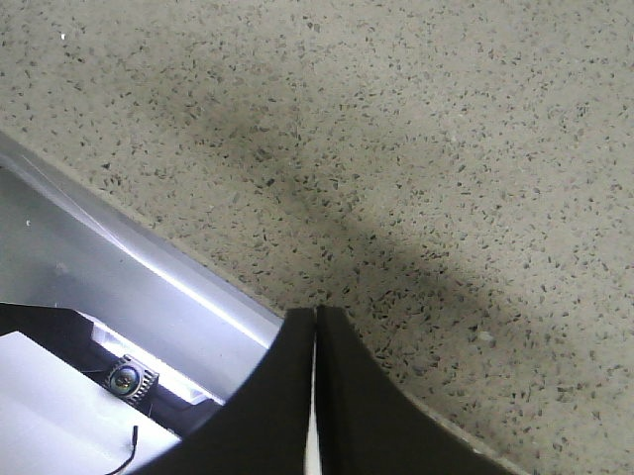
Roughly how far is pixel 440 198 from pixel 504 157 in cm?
3.6

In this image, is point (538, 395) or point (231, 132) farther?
point (231, 132)

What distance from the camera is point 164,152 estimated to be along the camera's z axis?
0.201 m

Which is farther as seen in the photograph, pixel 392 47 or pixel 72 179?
pixel 392 47

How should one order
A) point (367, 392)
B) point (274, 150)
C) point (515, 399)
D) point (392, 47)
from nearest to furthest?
point (367, 392), point (515, 399), point (274, 150), point (392, 47)

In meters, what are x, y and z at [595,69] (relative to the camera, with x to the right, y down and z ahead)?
(0.133, -0.074, 0.233)

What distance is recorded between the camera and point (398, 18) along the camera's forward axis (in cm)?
23.3

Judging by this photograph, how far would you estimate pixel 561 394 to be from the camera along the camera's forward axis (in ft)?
0.604

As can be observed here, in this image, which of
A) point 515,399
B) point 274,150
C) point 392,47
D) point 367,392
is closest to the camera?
point 367,392

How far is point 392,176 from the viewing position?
20.6cm

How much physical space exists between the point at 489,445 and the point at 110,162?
7.10 inches

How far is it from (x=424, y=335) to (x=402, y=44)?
134mm

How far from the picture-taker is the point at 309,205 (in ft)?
0.652

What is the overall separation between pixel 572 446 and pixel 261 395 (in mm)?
155

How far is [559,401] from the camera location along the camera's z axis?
18.3 cm

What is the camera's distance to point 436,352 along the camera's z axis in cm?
18.4

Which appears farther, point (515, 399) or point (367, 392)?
point (515, 399)

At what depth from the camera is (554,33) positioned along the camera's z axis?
238mm

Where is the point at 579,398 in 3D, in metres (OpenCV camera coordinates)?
(0.099, 0.065, 0.184)

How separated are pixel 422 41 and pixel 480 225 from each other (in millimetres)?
93

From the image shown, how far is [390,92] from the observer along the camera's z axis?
8.65 inches

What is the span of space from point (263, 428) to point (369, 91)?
17.9 centimetres

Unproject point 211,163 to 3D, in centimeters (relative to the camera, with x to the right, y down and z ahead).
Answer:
(-4.2, -2.6, 20.1)
